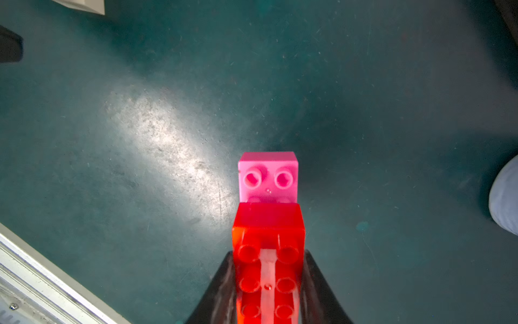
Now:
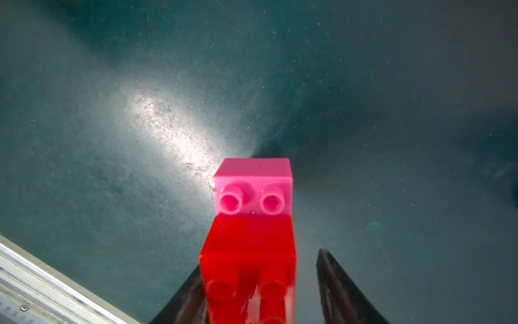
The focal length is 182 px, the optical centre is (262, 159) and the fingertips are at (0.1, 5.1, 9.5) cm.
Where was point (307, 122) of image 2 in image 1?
[307, 131]
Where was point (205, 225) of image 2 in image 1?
[210, 222]
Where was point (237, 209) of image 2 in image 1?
[257, 185]
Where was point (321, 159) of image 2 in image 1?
[318, 164]
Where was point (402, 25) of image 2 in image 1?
[384, 58]
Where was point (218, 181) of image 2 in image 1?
[243, 164]
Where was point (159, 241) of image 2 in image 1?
[165, 236]
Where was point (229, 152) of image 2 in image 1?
[238, 154]
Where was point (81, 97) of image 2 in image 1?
[112, 99]
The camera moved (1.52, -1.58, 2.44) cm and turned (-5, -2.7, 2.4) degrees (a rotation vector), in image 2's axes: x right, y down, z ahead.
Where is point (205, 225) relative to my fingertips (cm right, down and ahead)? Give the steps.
Match in image 1: (210, 222)
Lens distortion: small
With the camera's turn undone = (210, 222) rotated by (5, 2.7, -2.4) degrees = (223, 206)
Parallax in y = 206 - 225 = -19 px
Pixels from centre = 206 - 159 = 47 px
Depth = (focal length * move down - pixels from centre * move ahead) / parallax = (182 * (-1.58) - 47 * 2.44) / (-19) = (-287.56 - 114.68) / (-19) = -402.24 / (-19) = 21.2 cm
Right of the camera: about -6.7 cm
Down from the camera: about 7.3 cm
From the fingertips = (right, down, depth) - fingertips = (-6.7, 7.3, 21.2) - (0.1, 5.1, 9.5) = (-6.8, 2.2, 11.7) cm
Would the fingertips close on that exact spot? no
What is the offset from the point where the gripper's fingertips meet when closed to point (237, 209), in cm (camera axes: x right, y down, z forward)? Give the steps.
Match in image 1: (257, 185)
Lens distortion: small
With the camera's turn undone = (257, 185) rotated by (5, 2.7, -2.4) degrees = (266, 169)
Parallax in y = 169 - 209 = -40 px
Pixels from centre = 169 - 159 = 10 px
Depth = (focal length * move down - pixels from centre * move ahead) / parallax = (182 * (-1.58) - 10 * 2.44) / (-40) = (-287.56 - 24.4) / (-40) = -311.96 / (-40) = 7.8 cm
Right of the camera = (x - centre x) * depth / focal length = (237 - 262) * 7.8 / 182 = -1.1 cm
Down from the camera = (y - centre y) * depth / focal length = (209 - 159) * 7.8 / 182 = 2.1 cm
From the fingertips = (right, down, depth) - fingertips = (-1.1, 2.1, 7.8) - (0.1, 5.1, 9.5) = (-1.2, -3.0, -1.7) cm
Would the fingertips close on that exact spot? no
